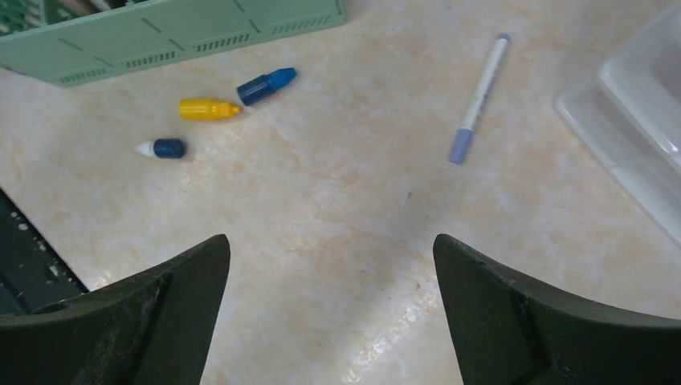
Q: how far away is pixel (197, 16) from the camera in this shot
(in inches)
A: 11.6 in.
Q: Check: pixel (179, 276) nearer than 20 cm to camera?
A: Yes.
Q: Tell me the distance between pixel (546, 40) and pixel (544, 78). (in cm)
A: 3.5 cm.
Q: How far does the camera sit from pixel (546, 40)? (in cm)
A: 30.9 cm.
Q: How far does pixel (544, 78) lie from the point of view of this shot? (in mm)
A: 308 mm.
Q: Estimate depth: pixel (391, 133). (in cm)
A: 32.6 cm.
